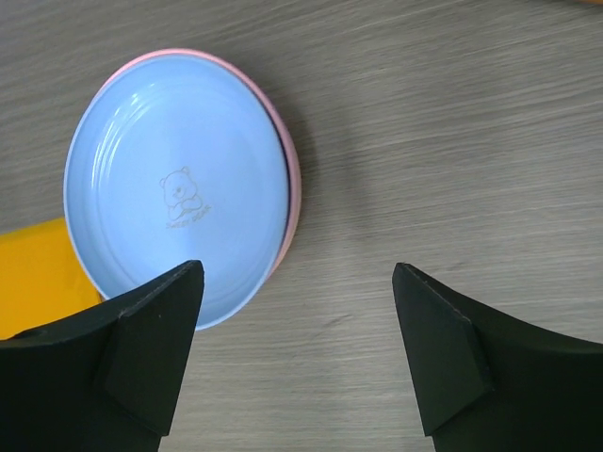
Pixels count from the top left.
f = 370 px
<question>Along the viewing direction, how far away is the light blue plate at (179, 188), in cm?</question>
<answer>30.3 cm</answer>
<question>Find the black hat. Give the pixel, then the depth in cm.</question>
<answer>Not in view</answer>
